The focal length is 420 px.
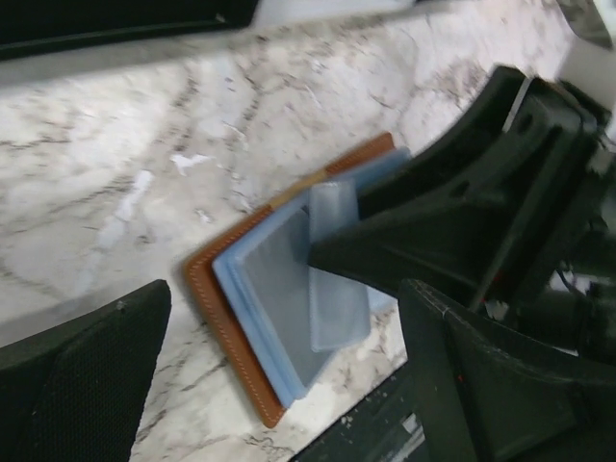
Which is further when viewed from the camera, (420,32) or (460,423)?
(420,32)

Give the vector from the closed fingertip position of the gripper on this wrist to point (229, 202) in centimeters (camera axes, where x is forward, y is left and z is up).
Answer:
(5.0, 2.9, 3.4)

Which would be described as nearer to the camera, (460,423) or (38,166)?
(460,423)

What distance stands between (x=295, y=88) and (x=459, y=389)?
0.580ft

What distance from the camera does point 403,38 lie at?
0.29 metres

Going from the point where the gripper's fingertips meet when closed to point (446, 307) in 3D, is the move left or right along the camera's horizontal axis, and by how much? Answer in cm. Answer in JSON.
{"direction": "right", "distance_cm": 4.6}

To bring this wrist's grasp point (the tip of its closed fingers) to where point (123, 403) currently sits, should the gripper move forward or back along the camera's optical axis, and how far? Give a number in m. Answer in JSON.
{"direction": "back", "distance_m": 0.042}

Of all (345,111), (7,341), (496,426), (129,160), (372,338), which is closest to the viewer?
(496,426)

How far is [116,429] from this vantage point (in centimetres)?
10.3

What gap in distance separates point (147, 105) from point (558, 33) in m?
0.56

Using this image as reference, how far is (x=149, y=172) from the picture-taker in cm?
17.1

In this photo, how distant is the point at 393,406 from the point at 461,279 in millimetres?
169

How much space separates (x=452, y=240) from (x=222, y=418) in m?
0.14

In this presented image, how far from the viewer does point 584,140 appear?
5.64 inches

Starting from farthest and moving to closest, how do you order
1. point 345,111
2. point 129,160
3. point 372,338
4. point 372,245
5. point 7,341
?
1. point 372,338
2. point 345,111
3. point 372,245
4. point 129,160
5. point 7,341

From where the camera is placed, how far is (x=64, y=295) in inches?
5.94

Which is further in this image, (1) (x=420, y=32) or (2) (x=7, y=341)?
(1) (x=420, y=32)

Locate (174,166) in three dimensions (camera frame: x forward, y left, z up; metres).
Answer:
(0.178, 0.057, 0.027)

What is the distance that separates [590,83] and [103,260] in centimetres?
20.0

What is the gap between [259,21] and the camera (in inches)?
6.48

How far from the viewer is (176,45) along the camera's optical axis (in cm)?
17.5

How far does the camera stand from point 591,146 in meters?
0.14

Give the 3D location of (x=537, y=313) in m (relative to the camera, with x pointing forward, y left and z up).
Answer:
(0.426, -0.235, -0.084)

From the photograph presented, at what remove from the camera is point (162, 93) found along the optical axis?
17.2 centimetres

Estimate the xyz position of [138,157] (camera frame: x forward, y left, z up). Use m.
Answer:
(0.167, 0.068, 0.030)

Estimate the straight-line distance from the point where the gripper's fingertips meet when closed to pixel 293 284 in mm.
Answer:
65

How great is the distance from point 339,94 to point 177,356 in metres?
0.17
